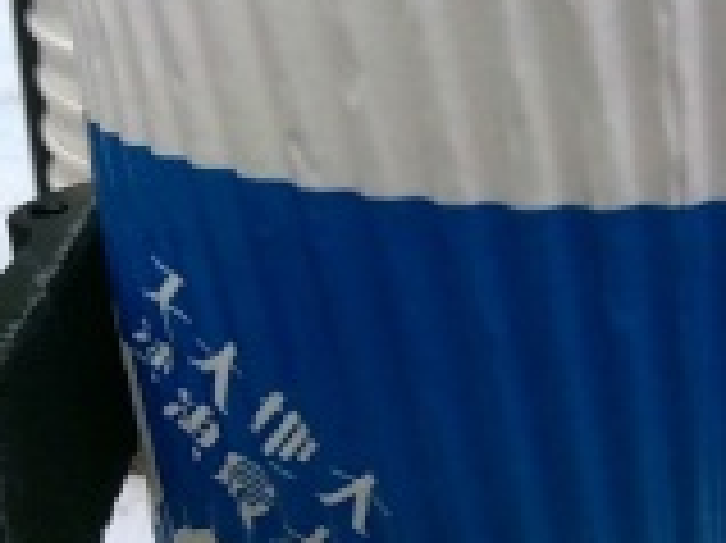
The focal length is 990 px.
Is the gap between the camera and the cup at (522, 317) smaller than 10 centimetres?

yes

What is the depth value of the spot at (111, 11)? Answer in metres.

approx. 0.068 metres

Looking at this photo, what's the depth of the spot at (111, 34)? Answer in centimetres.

approx. 6.9 centimetres

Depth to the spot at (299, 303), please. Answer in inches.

approx. 2.6 inches

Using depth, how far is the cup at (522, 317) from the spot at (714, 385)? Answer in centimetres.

approx. 1.5 centimetres

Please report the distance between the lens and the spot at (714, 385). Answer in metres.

approx. 0.067 metres

